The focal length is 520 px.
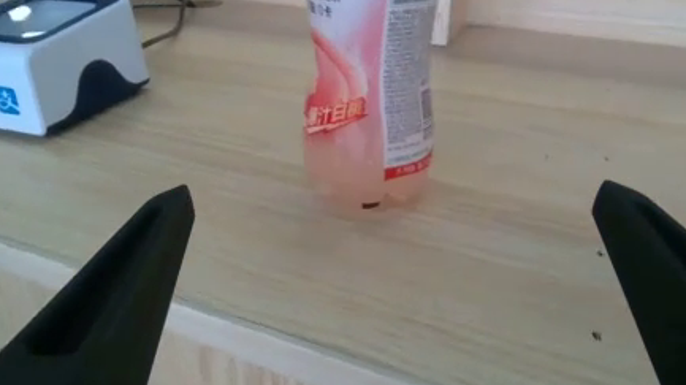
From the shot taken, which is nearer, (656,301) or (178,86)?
(656,301)

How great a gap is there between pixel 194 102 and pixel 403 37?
0.746ft

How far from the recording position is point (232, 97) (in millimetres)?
409

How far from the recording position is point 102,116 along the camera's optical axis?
387 millimetres

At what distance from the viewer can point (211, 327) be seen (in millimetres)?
213

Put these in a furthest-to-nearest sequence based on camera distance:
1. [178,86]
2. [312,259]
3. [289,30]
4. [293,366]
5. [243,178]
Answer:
[289,30] → [178,86] → [243,178] → [312,259] → [293,366]

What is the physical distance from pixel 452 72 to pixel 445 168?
6.46 inches

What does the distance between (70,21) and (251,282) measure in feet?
0.832

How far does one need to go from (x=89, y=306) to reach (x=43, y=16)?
1.213 ft

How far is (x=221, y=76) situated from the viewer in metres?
0.453

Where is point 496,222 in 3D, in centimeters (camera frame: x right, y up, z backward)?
(7.8, -1.5, -26.0)

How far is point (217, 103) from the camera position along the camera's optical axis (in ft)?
1.315

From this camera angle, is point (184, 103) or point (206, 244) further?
point (184, 103)

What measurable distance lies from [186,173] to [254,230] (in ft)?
0.249

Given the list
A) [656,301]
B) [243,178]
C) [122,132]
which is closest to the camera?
[656,301]

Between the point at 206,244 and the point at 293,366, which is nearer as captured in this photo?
the point at 293,366

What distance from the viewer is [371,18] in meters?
0.217

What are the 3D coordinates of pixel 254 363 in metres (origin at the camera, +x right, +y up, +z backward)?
(-0.036, -0.070, -0.209)

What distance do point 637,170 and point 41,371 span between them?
0.315 m

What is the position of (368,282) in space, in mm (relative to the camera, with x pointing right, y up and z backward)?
(11, -40, -226)

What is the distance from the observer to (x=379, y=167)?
0.822 ft

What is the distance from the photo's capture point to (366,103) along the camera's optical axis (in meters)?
0.236

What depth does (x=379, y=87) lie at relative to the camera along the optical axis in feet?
0.766
